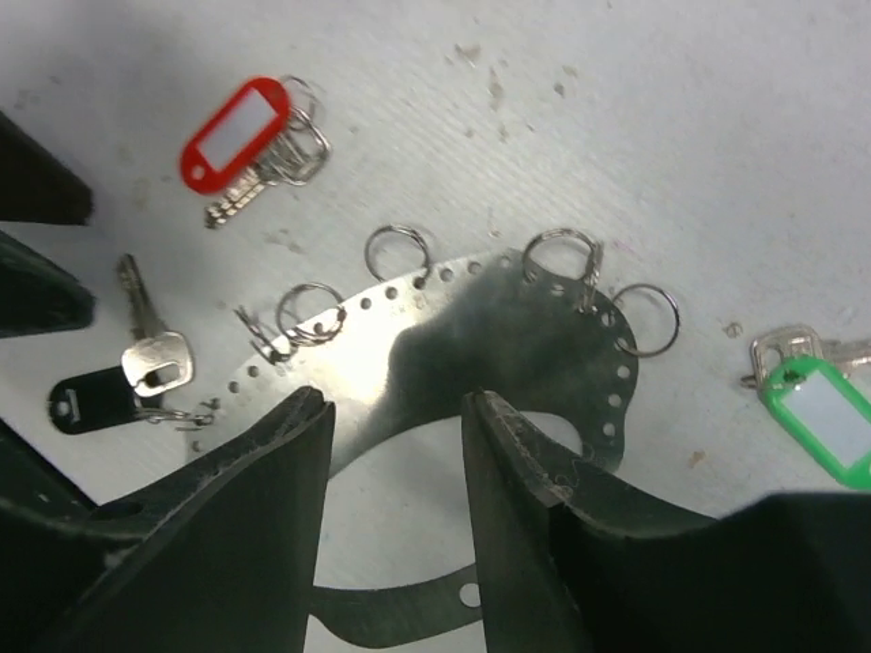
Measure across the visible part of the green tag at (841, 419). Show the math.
Real size ≈ 2.2 cm
Opposite edges: (808, 451), (863, 398)
Size in pixels = √((863 - 808)² + (451 - 398)²) = 76 px
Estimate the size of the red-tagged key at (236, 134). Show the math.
Real size ≈ 4.9 cm
Opposite edges: (186, 185), (283, 88)
Size in pixels = √((283 - 186)² + (185 - 88)²) = 137 px
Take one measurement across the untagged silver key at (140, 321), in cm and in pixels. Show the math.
Real size ≈ 5.1 cm
Opposite edges: (118, 264), (168, 389)
Size in pixels = √((168 - 118)² + (389 - 264)²) = 135 px
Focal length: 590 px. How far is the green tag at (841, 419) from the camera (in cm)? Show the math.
Distance from the camera = focal length · real size / size in pixels = 590 · 2.2 / 76 = 17.1 cm
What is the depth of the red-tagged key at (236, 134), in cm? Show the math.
Distance from the camera = focal length · real size / size in pixels = 590 · 4.9 / 137 = 21.1 cm
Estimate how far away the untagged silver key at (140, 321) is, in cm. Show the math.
Distance from the camera = focal length · real size / size in pixels = 590 · 5.1 / 135 = 22.3 cm
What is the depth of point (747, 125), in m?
0.182
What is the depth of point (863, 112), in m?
0.176
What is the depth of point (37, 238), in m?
0.227
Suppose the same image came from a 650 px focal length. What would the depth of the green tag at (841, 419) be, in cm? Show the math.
Distance from the camera = focal length · real size / size in pixels = 650 · 2.2 / 76 = 18.8 cm
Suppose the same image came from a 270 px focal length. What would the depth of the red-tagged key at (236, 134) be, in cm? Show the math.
Distance from the camera = focal length · real size / size in pixels = 270 · 4.9 / 137 = 9.7 cm
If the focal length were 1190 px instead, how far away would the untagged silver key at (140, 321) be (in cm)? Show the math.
Distance from the camera = focal length · real size / size in pixels = 1190 · 5.1 / 135 = 45.0 cm
